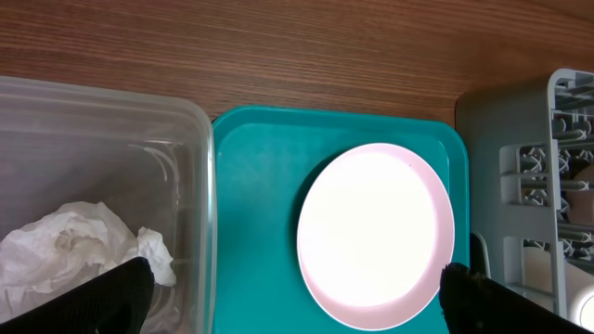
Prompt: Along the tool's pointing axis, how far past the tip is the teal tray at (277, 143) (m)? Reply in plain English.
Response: To be level with the teal tray at (277, 143), the gripper must still advance 0.205 metres.

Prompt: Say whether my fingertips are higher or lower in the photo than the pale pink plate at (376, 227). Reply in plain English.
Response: In the photo, the fingertips appear lower than the pale pink plate at (376, 227).

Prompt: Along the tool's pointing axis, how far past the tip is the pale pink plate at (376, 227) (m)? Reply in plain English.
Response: To be level with the pale pink plate at (376, 227), the gripper must still advance 0.193 metres.

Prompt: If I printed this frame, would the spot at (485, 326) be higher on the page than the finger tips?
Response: No.

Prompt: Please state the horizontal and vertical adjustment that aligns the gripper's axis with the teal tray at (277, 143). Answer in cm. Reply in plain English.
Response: In gripper coordinates, pointing the fingers straight at the teal tray at (277, 143) calls for a shift of 2.0 centimetres left and 3.6 centimetres down.

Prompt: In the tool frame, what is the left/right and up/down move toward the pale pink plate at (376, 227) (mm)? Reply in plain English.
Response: The alignment correction needed for the pale pink plate at (376, 227) in gripper coordinates is 85 millimetres right and 129 millimetres down.

